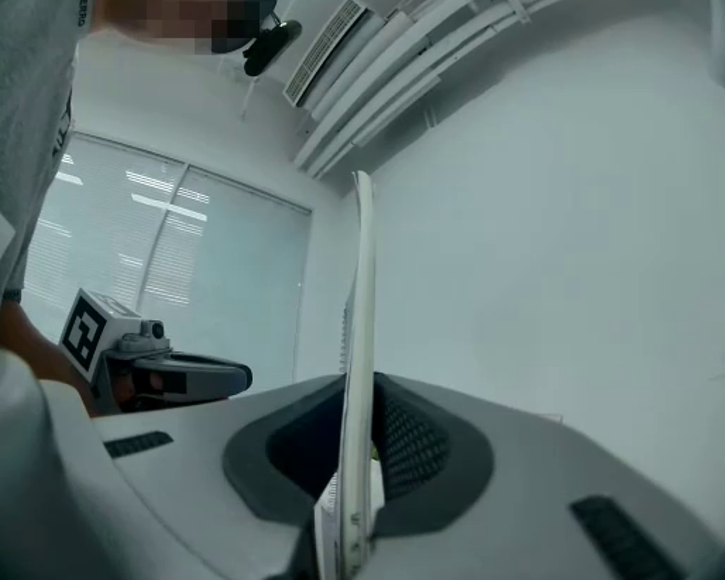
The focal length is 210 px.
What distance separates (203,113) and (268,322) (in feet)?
5.75

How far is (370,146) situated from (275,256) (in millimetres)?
1274

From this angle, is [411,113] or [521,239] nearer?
[521,239]

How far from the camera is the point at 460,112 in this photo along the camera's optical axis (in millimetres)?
974

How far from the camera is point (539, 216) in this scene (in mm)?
660

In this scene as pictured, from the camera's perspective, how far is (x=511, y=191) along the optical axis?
29.59 inches

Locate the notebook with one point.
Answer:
(363, 309)

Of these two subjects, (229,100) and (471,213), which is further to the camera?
(229,100)

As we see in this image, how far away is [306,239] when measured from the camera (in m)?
1.65

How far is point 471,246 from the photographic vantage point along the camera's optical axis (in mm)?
874

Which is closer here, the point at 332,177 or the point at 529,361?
the point at 529,361

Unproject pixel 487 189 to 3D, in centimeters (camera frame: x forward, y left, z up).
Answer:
(83.8, -57.8, 45.2)

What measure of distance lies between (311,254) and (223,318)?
2.581ft

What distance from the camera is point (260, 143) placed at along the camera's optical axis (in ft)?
4.69

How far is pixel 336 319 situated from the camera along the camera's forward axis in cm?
153.3

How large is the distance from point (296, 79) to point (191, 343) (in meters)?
1.87

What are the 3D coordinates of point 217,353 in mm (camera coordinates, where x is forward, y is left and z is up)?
(1194, 916, -419)

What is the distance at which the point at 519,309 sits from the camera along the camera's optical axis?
68.9 centimetres
